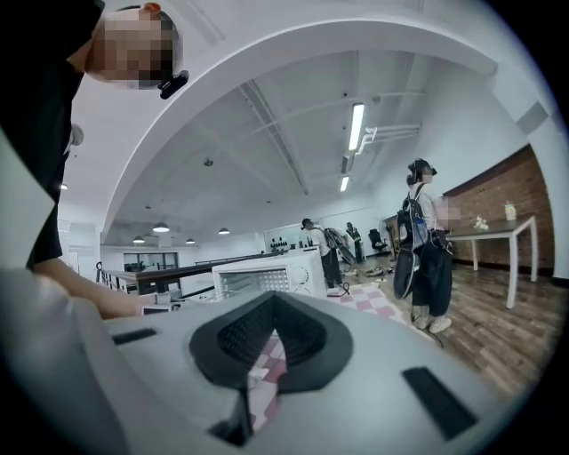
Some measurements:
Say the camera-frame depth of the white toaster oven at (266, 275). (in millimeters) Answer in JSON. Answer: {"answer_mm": 707}
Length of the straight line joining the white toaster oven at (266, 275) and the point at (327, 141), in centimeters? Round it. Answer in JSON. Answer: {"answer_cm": 352}
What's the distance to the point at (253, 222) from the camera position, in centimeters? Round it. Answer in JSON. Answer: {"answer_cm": 580}
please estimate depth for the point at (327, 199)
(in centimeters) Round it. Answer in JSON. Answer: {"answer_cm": 543}
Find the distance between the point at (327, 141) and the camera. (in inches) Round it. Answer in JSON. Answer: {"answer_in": 115}
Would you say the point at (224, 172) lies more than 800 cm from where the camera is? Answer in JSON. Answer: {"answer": false}
